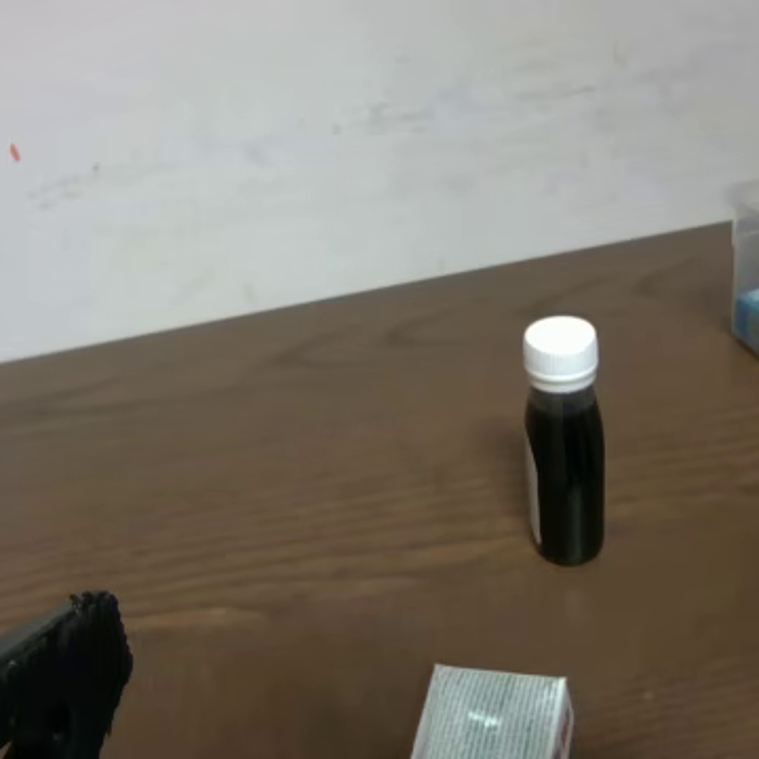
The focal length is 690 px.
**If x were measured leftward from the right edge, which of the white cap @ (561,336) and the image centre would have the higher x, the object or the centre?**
the centre

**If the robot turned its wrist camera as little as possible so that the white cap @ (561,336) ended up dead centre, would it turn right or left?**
right

